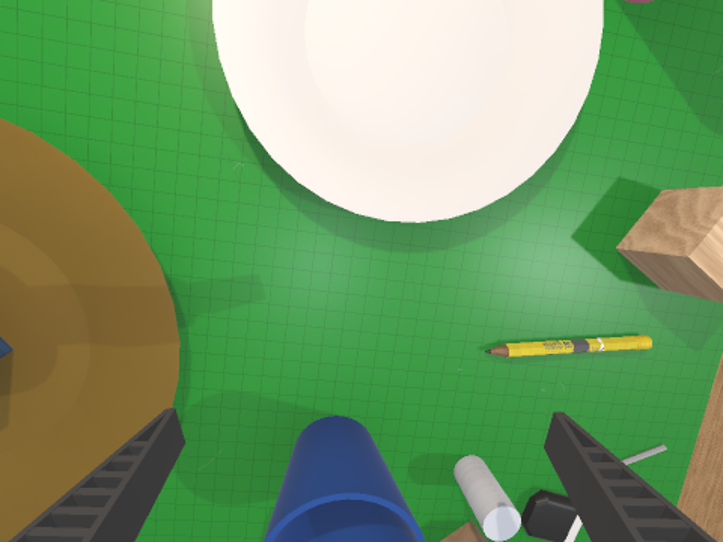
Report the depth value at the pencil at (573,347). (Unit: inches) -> approximately 9.0 inches
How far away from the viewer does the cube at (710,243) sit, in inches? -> approximately 7.4 inches
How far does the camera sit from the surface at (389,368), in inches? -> approximately 8.8 inches
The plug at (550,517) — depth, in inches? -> approximately 9.6 inches
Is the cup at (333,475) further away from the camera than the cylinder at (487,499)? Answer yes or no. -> no
